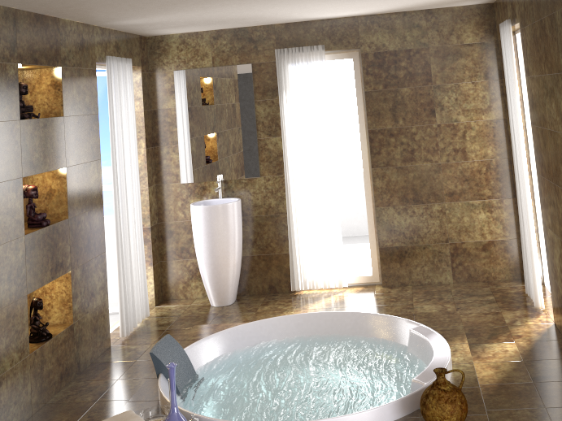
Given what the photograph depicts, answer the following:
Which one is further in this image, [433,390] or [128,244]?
[128,244]

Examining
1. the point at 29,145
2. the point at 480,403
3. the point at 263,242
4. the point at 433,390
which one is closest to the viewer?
the point at 433,390

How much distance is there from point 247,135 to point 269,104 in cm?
36

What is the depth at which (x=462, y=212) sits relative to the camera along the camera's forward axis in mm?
6530

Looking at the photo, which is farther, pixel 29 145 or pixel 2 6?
pixel 29 145

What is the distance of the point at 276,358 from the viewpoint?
5.07m

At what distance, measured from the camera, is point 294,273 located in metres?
6.82

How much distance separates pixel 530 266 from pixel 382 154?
161 centimetres

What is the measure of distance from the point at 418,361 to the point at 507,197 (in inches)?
90.3

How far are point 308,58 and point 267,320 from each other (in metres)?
2.41

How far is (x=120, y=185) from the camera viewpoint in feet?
19.7

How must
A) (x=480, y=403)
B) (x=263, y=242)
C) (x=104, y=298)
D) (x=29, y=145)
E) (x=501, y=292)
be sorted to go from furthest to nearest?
(x=263, y=242), (x=501, y=292), (x=104, y=298), (x=29, y=145), (x=480, y=403)

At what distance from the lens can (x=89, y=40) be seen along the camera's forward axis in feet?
18.1

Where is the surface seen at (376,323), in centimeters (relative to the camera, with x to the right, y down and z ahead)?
(68, 76, 529)

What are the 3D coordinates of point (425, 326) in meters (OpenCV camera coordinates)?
(0.96, 0.74, 4.95)

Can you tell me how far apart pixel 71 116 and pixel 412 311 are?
10.1ft

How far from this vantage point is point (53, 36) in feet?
16.2

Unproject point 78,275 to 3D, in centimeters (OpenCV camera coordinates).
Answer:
(-144, 43, 539)

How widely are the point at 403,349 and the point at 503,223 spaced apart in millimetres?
2065

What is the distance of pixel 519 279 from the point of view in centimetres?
653

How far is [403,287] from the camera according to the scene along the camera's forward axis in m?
6.70

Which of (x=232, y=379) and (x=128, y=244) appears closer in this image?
(x=232, y=379)

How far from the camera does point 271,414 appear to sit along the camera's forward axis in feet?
14.0
